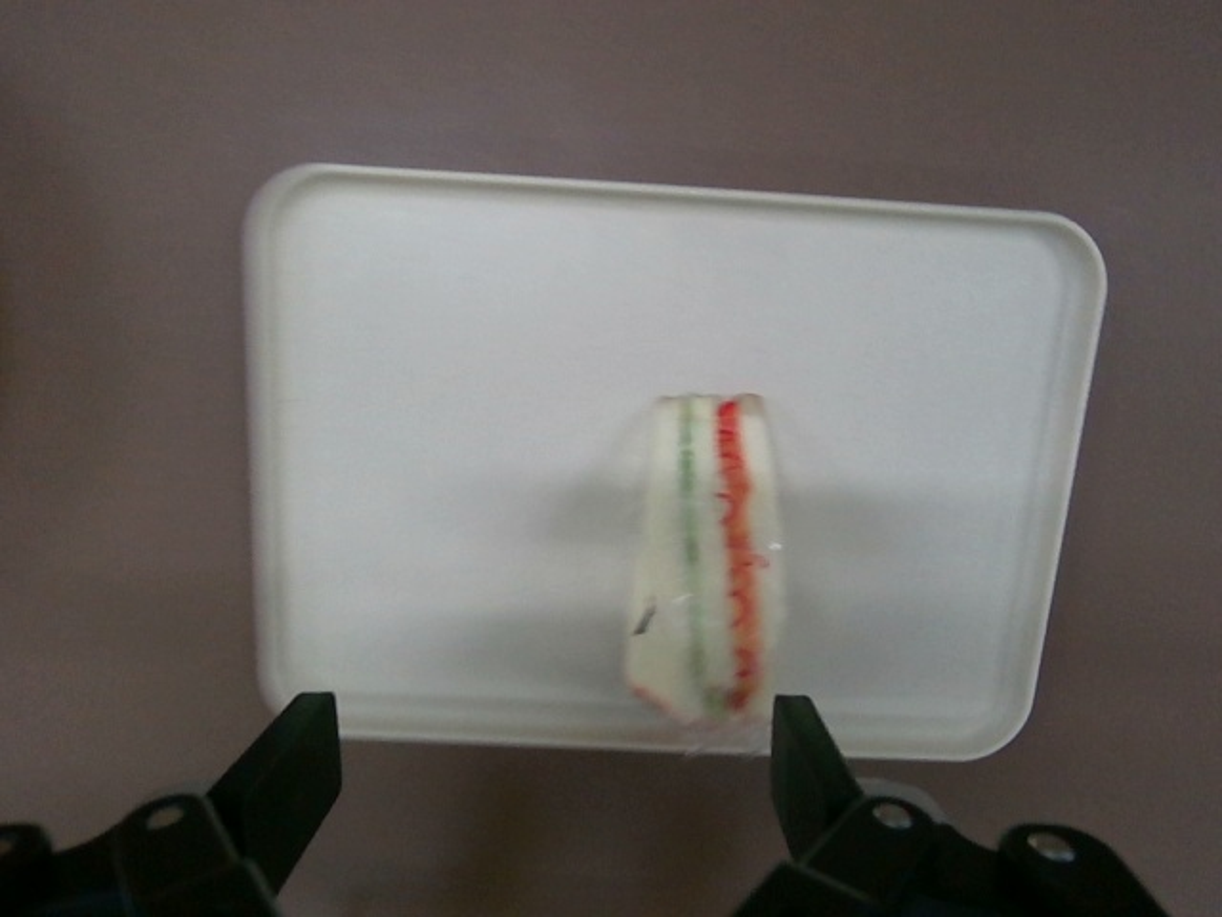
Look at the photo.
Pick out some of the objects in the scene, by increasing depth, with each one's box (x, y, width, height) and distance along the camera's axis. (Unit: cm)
- wrapped sandwich: [626, 395, 161, 329], 28.4 cm
- white plastic tray: [246, 166, 860, 592], 33.7 cm

